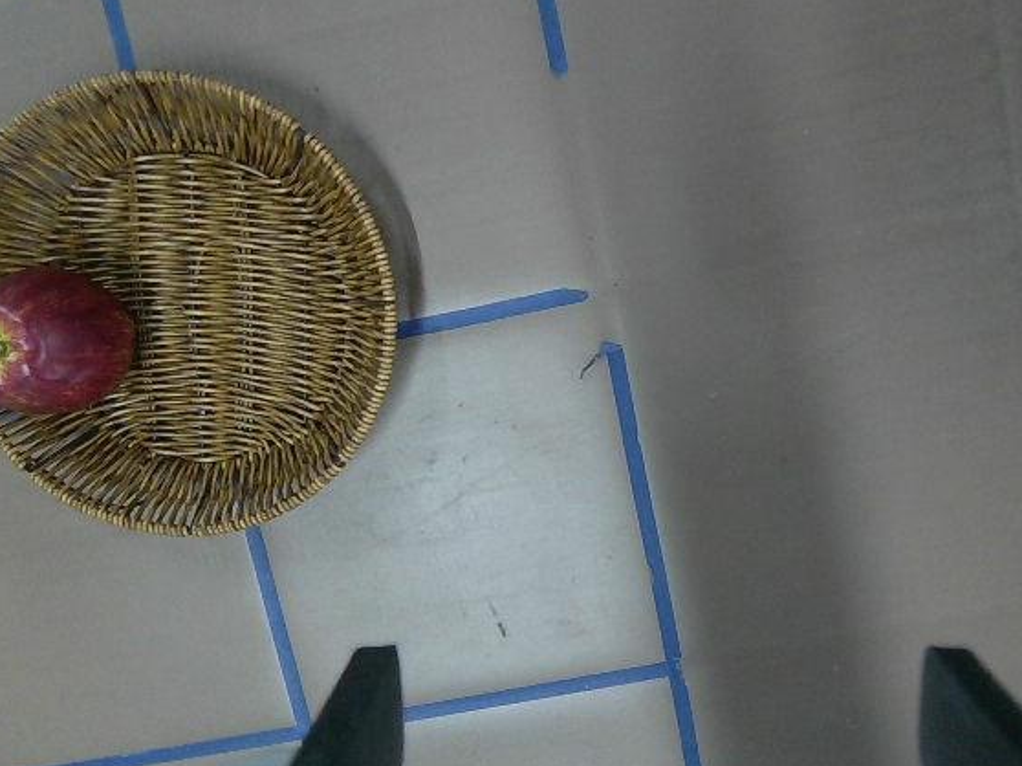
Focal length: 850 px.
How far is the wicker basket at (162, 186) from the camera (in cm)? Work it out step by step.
True size ≈ 24.6 cm
Edge pixels: (188, 76), (188, 534)
Apparent size = 534 - 76 = 458 px
Distance = focal length × true size / apparent size = 850 × 24.6 / 458 = 45.7 cm
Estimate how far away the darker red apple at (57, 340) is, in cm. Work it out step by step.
True size ≈ 7.3 cm
Edge pixels: (57, 270), (57, 411)
Apparent size = 411 - 270 = 141 px
Distance = focal length × true size / apparent size = 850 × 7.3 / 141 = 44.0 cm
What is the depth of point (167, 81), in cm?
44.0
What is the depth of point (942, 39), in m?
0.46
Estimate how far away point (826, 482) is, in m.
0.50
